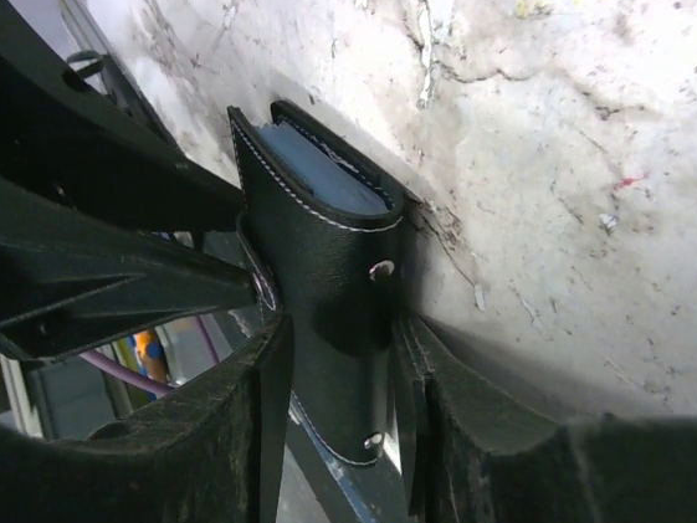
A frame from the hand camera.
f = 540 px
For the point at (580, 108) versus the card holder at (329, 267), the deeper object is the card holder at (329, 267).
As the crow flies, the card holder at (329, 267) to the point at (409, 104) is 4.4 centimetres.
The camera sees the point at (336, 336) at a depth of 14.9 centimetres.
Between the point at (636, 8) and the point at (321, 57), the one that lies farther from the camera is the point at (321, 57).
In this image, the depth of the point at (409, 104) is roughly 11.9 centimetres.
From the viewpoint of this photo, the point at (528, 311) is 10.7 centimetres away.
